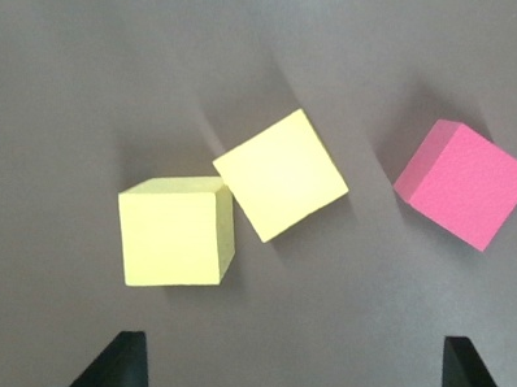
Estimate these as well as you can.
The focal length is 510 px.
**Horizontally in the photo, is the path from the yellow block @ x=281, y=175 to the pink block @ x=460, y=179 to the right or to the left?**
right

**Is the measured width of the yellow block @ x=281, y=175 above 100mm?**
No.

